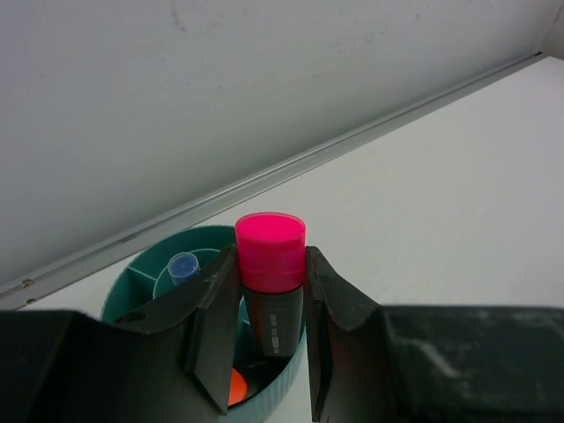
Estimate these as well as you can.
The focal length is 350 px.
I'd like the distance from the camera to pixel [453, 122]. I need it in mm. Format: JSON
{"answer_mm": 576}
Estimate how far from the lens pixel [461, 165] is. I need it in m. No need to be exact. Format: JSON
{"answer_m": 0.50}
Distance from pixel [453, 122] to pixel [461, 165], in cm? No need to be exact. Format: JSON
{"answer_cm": 12}
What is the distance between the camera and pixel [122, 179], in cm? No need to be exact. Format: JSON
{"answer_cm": 41}
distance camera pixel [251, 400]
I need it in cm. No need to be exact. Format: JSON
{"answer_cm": 20}
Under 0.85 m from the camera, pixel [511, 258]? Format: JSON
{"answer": true}
